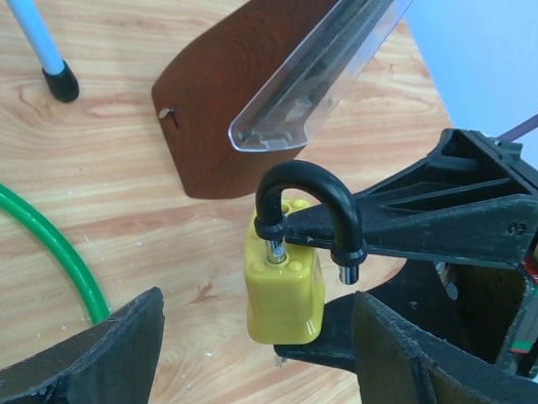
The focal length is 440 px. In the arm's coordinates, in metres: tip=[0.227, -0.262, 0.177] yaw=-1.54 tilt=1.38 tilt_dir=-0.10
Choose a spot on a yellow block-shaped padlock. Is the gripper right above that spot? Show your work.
Yellow block-shaped padlock: at (284, 284)
Going straight down, the gripper lands at: (255, 302)
Error right in the image ≈ 0.006 m
Error up in the image ≈ 0.005 m
Image right, in the arm's axes = (cos(yaw), sin(yaw)) = (cos(-1.54), sin(-1.54)) = (0.031, -1.000)
Image up, in the arm's axes = (-sin(yaw), cos(yaw)) = (1.000, 0.031)
Move = error right * image right + error up * image up = 0.006 * (0.031, -1.000) + 0.005 * (1.000, 0.031) = (0.005, -0.006) m
New position = tip + move = (0.227, -0.262) + (0.005, -0.006) = (0.232, -0.268) m
Length of the move = sqrt(0.005^2 + (-0.006)^2) = 0.008 m
Lined up (within 0.02 m)? 0.008 < 0.02, so yes
